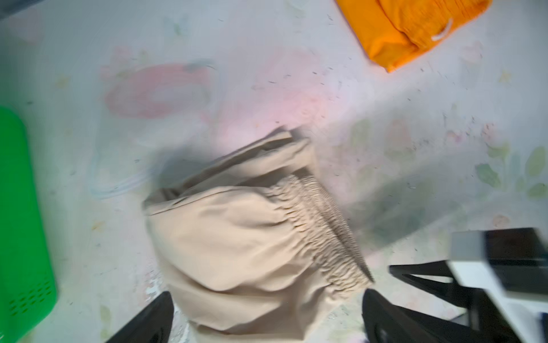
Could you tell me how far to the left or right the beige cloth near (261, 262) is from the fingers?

5 millimeters to the left

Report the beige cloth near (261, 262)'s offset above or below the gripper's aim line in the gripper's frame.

105 millimeters down

